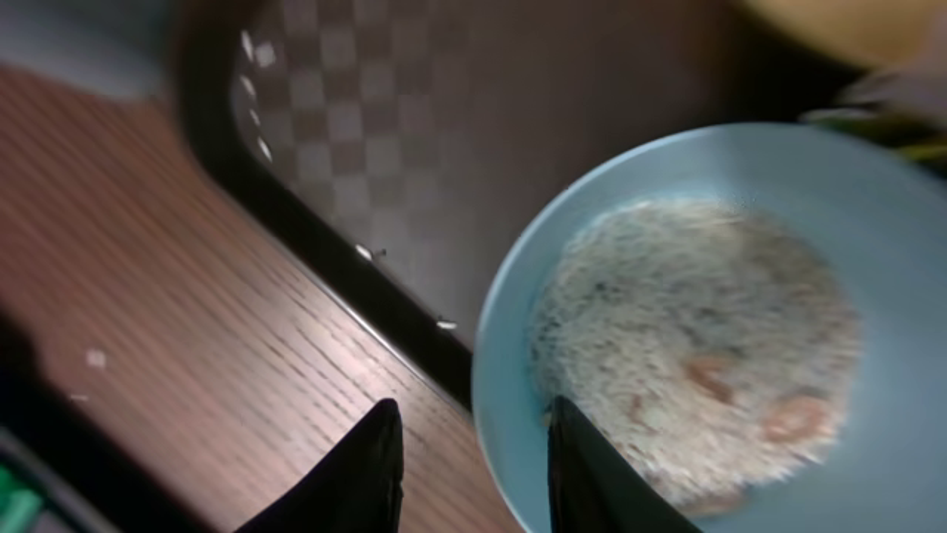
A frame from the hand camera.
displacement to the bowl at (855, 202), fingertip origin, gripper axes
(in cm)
9.5 cm to the right; 3.6 cm up; 4.2 cm forward.

